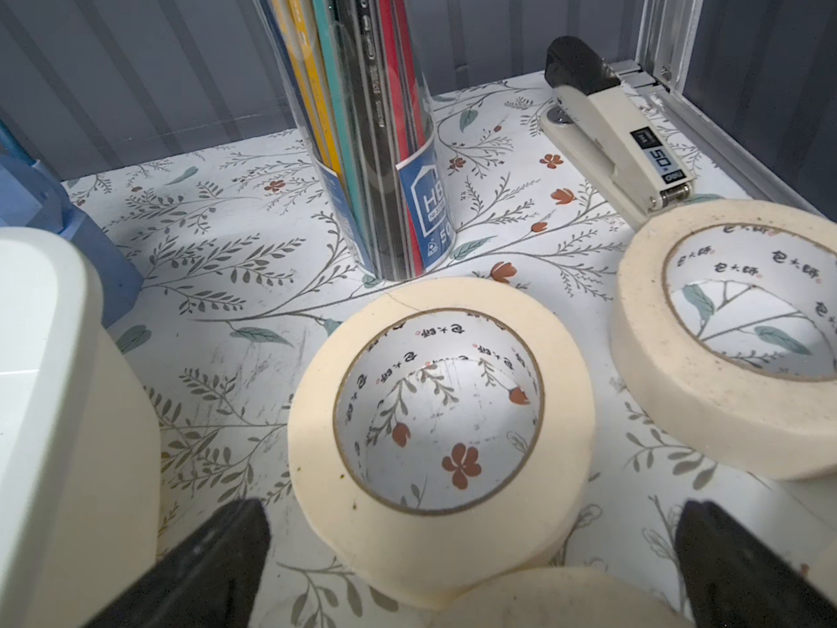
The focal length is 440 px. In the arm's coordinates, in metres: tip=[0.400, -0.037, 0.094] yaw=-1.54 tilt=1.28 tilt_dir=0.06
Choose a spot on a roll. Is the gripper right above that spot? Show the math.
Roll: at (780, 339)
Spot straight below the gripper: (496, 588)
Gap right in the image ≈ 0.136 m
Gap up in the image ≈ 0.101 m
Image right, in the arm's axes = (cos(yaw), sin(yaw)) = (cos(-1.54), sin(-1.54)) = (0.031, -1.000)
Image up, in the arm's axes = (-sin(yaw), cos(yaw)) = (1.000, 0.031)
Move = gap right × image right + gap up × image up = 0.136 × (0.031, -1.000) + 0.101 × (1.000, 0.031) = (0.105, -0.133) m
Target = tip + move = (0.400, -0.037) + (0.105, -0.133) = (0.505, -0.170) m
Length of the move = √(0.105² + (-0.133)²) = 0.169 m
Lined up (within 0.02 m)? 0.169 ≥ 0.02, so no
